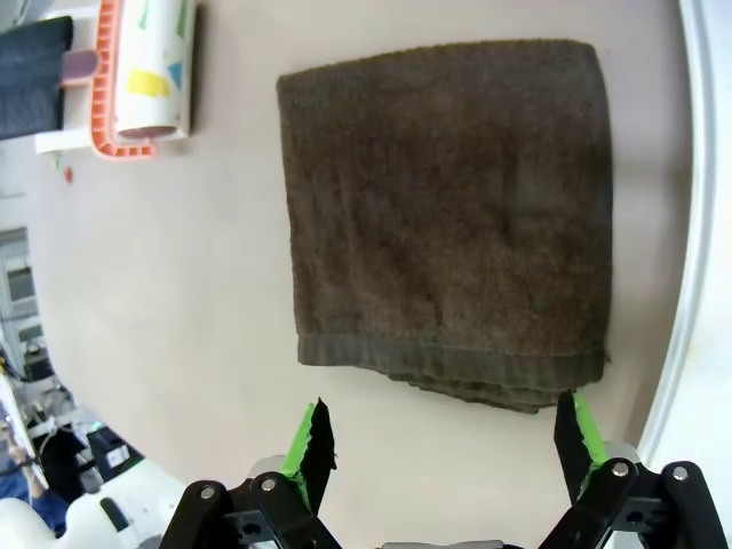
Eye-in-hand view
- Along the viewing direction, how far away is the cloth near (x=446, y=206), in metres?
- That's 0.181 metres.
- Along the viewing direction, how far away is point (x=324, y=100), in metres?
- That's 0.200 metres.
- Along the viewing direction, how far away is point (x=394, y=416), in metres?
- That's 0.228 metres.
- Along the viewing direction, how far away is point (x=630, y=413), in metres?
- That's 0.160 metres.
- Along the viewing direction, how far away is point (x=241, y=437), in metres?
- That's 0.306 metres.
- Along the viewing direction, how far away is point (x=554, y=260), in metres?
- That's 0.161 metres.
